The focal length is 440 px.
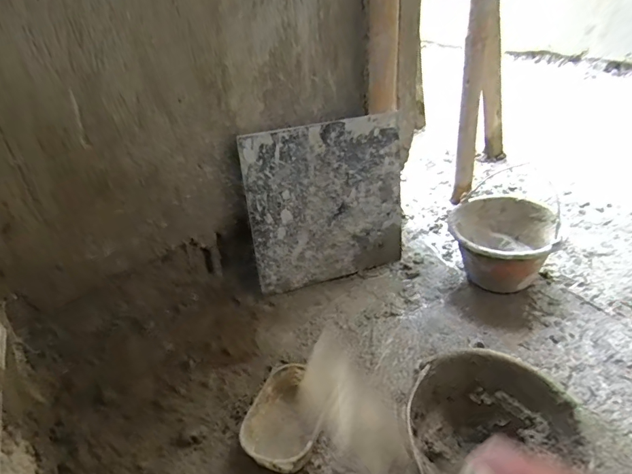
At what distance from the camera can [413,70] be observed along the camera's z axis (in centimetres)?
116.8

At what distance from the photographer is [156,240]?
38.27 inches

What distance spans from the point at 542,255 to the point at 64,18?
1155 millimetres

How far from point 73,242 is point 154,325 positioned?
26.5 cm

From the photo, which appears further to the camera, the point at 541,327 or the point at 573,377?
the point at 541,327

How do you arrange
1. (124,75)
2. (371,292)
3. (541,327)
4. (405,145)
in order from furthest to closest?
1. (405,145)
2. (371,292)
3. (541,327)
4. (124,75)

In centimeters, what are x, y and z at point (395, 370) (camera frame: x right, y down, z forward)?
(16.1, 27.3, 89.7)

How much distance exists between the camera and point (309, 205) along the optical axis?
1.05 meters

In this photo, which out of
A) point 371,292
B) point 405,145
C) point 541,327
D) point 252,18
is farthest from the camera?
point 405,145

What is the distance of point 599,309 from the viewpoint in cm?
101.6

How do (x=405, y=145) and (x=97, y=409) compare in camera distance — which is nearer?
(x=97, y=409)

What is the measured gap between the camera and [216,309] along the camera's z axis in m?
1.05

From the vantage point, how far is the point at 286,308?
3.492ft

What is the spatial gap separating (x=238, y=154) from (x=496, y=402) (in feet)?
2.28

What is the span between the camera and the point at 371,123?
103.9 cm

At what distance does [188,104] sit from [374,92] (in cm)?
45.3

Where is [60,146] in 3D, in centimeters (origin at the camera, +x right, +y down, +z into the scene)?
(-46.8, -16.5, 78.4)

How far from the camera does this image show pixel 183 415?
32.89 inches

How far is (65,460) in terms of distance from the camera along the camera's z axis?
73.1 cm

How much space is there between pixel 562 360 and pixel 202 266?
81.8cm

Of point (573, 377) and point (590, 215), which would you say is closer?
point (573, 377)

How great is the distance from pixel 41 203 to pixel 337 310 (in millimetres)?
661

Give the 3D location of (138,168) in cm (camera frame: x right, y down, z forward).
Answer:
(-36.1, -13.9, 87.5)
